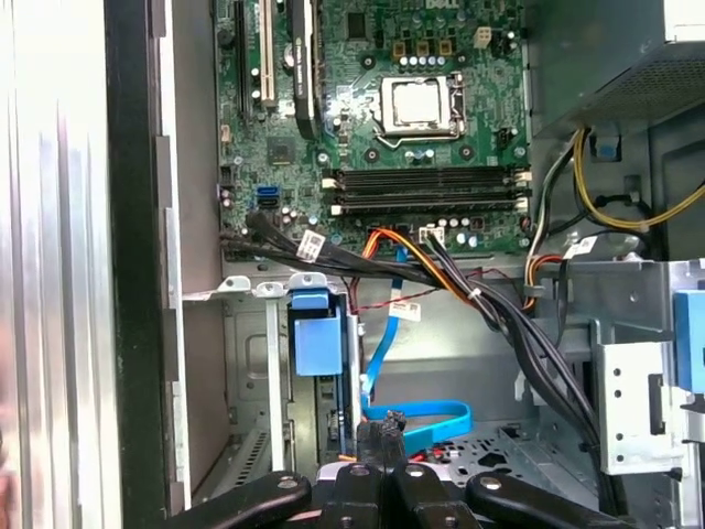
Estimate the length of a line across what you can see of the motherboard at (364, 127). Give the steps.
Actual span: about 24.1 cm
Endpoints: (220, 127), (525, 127)
Apparent span = 525 - 220 = 305 px
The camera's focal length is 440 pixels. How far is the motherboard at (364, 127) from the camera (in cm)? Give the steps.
Distance from the camera = focal length * actual span / apparent span = 440 * 24.1 / 305 = 34.8 cm
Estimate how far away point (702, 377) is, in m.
0.19
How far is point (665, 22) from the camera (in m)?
0.21
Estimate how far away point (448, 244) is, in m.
0.34
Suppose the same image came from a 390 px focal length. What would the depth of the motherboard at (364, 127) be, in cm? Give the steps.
Distance from the camera = focal length * actual span / apparent span = 390 * 24.1 / 305 = 30.8 cm
